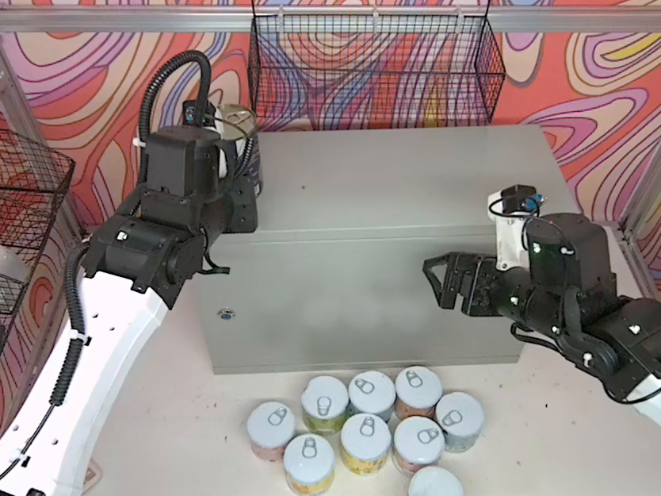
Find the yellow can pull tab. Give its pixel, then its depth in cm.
(308, 462), 85.4 cm
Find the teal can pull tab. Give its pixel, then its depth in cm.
(371, 390), 92.5 cm
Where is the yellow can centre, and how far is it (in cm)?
(365, 438), 87.4 cm
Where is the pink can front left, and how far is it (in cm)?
(269, 424), 89.1 cm
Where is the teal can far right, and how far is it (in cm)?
(461, 416), 90.0 cm
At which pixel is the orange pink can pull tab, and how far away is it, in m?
(414, 386), 0.930 m
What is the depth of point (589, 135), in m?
1.126
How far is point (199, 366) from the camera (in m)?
1.012
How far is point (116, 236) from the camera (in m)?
0.497
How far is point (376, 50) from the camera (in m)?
0.996
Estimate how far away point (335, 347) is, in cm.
101.6
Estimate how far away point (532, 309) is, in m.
0.589
